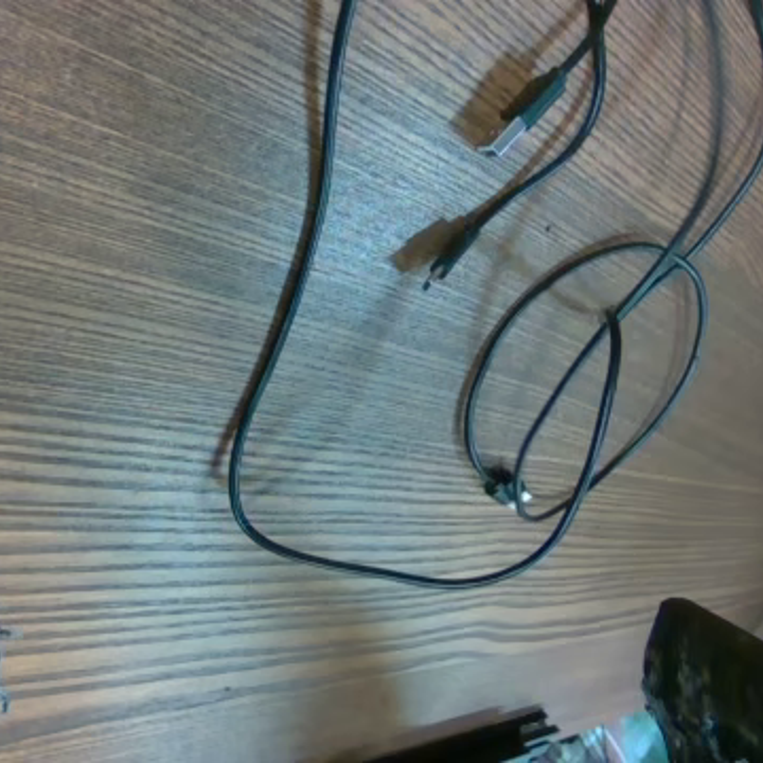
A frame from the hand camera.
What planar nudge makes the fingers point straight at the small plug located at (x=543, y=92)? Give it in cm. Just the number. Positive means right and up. 6.8, 6.0
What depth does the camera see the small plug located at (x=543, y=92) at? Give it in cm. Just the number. 21.5
